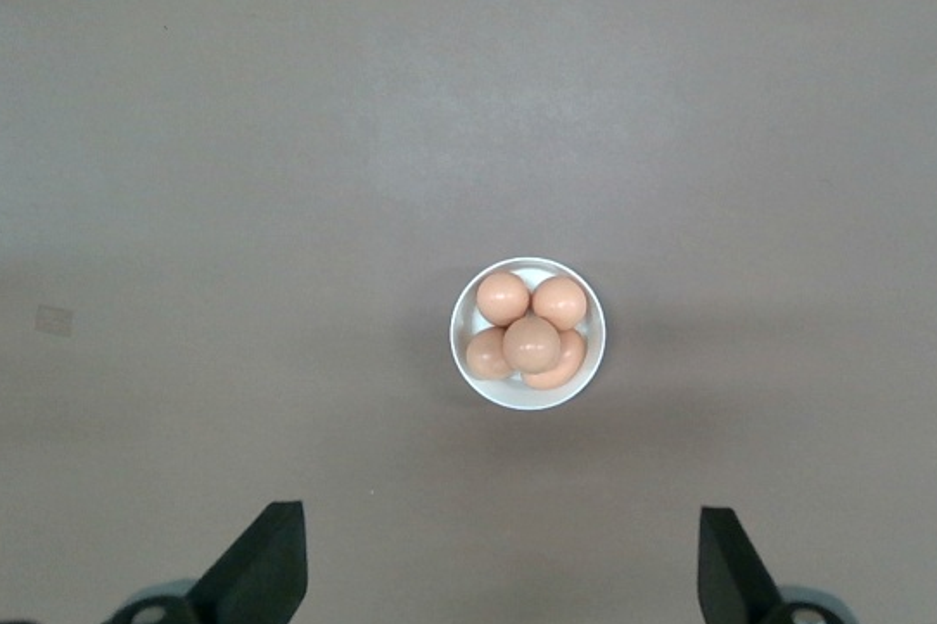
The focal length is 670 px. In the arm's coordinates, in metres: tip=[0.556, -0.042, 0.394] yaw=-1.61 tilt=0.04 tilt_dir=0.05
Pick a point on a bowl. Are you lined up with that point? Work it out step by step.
Bowl: at (528, 336)
Going straight down, the gripper lands at: (535, 320)
Gap right in the picture ≈ -0.006 m
Gap up in the picture ≈ -0.010 m
Picture right, in the arm's axes = (cos(yaw), sin(yaw)) = (cos(-1.61), sin(-1.61)) = (-0.039, -0.999)
Picture up, in the arm's axes = (-sin(yaw), cos(yaw)) = (0.999, -0.039)
Move = gap right · picture right + gap up · picture up = -0.006 · (-0.039, -0.999) + (-0.010) · (0.999, -0.039) = (-0.010, 0.006) m
New position = tip + move = (0.556, -0.042) + (-0.010, 0.006) = (0.546, -0.036) m
Distance to move = √((-0.010)² + 0.006²) = 0.012 m
Lined up (within 0.02 m)? 0.012 < 0.02, so yes
